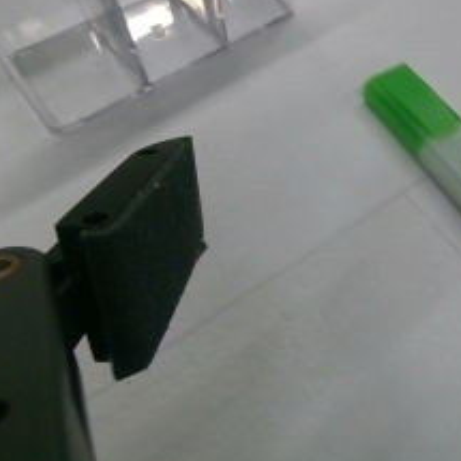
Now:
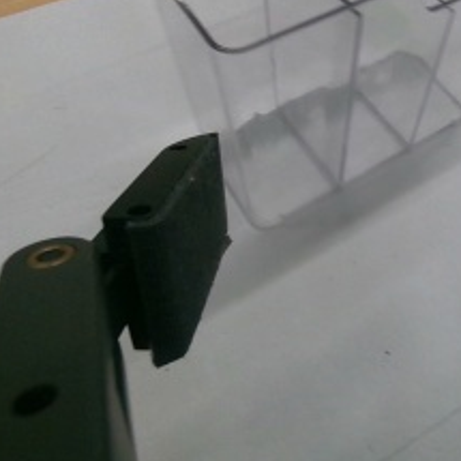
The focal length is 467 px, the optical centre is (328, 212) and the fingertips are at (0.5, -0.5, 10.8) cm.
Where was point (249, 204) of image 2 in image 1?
[47, 112]
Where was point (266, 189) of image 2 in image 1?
[68, 96]
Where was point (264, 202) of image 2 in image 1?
[64, 108]
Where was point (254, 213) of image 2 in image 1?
[52, 119]
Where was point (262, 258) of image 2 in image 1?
[60, 162]
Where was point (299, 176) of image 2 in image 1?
[105, 81]
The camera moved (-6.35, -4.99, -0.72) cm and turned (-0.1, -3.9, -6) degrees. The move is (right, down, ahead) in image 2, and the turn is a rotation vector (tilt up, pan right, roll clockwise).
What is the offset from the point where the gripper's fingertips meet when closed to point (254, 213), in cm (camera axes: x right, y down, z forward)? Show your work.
In image 1: (52, 119)
Lens distortion: small
With the camera's turn undone = (52, 119) rotated by (0.1, 3.9, 6) degrees = (104, 96)
Disparity in x = 104 − 254 = -150 px
Pixels from centre = 104 − 328 = -224 px
Depth = (focal length × move right − pixels from centre × move ahead) / disparity = (467 × (-6.35) − (-224) × (-0.72)) / (-150) = (-2965.45 − 161.28) / (-150) = -3126.73 / (-150) = 20.8 cm
Right of the camera = (x − centre x) × depth / focal length = (254 − 328) × 20.8 / 467 = -3.3 cm
Down from the camera = (y − centre y) × depth / focal length = (213 − 212) × 20.8 / 467 = 0.0 cm
Offset = (right, down, depth) − fingertips = (-3.3, 0.0, 20.8) − (0.5, -0.5, 10.8) = (-3.8, 0.5, 10.0) cm
Would the fingertips close on that exact spot? no
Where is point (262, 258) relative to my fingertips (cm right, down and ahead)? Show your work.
In image 1: (60, 162)
Lens distortion: small
With the camera's turn undone = (60, 162) rotated by (0.1, 3.9, 6) degrees = (107, 138)
Disparity in x = 107 − 262 = -155 px
Pixels from centre = 107 − 328 = -221 px
Depth = (focal length × move right − pixels from centre × move ahead) / disparity = (467 × (-6.35) − (-221) × (-0.72)) / (-155) = (-2965.45 − 159.12) / (-155) = -3124.57 / (-155) = 20.2 cm
Right of the camera = (x − centre x) × depth / focal length = (262 − 328) × 20.2 / 467 = -2.9 cm
Down from the camera = (y − centre y) × depth / focal length = (258 − 212) × 20.2 / 467 = 2.0 cm
Offset = (right, down, depth) − fingertips = (-2.9, 2.0, 20.2) − (0.5, -0.5, 10.8) = (-3.4, 2.5, 9.4) cm
Would the fingertips close on that exact spot? no
